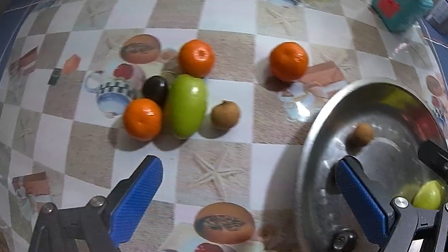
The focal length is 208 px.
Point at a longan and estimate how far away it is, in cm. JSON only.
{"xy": [225, 114], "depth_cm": 17.5}
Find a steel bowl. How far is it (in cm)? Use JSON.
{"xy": [311, 146], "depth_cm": 16.1}
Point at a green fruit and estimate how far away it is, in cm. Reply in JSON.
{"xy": [188, 105], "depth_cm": 16.4}
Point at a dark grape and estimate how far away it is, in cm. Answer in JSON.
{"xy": [154, 90], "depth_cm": 17.9}
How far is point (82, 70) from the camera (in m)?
0.195
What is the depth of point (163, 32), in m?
0.224
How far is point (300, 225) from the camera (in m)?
0.135
